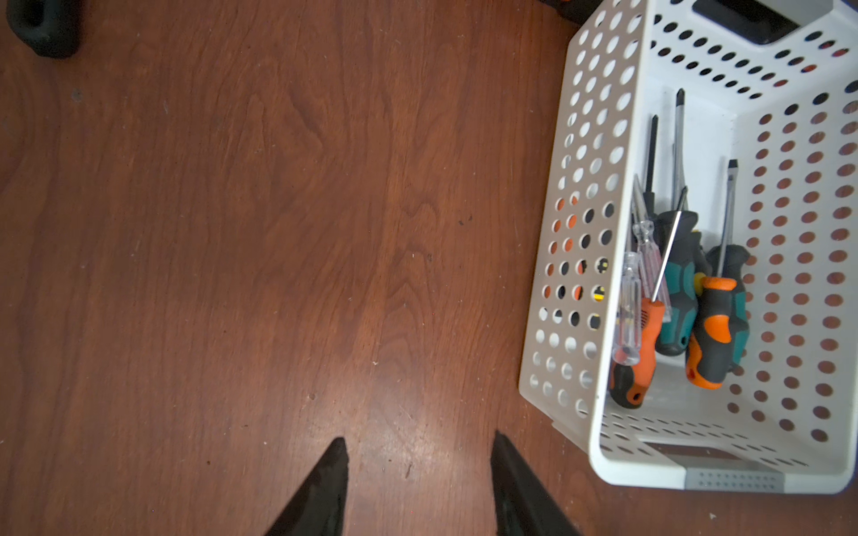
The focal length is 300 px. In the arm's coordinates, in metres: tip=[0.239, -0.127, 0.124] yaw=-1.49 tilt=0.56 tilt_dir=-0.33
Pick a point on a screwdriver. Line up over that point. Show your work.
Screwdriver: pixel (719, 322)
Spot straight below the gripper: (378, 362)
Offset right in the image ≈ 0.253 m
Offset up in the image ≈ 0.022 m
Image right, in the arm's axes = (cos(yaw), sin(yaw)) = (cos(-1.49), sin(-1.49)) = (0.081, -0.997)
Image up, in the arm's axes = (-sin(yaw), cos(yaw)) = (0.997, 0.081)
Move = offset right × image right + offset up × image up = 0.253 × (0.081, -0.997) + 0.022 × (0.997, 0.081) = (0.042, -0.250) m
New position = tip + move = (0.239, -0.127) + (0.042, -0.250) = (0.281, -0.377) m
Length of the move = √(0.042² + (-0.250)²) = 0.254 m
Lined up before the move (within 0.02 m)? 0.254 ≥ 0.02, so no
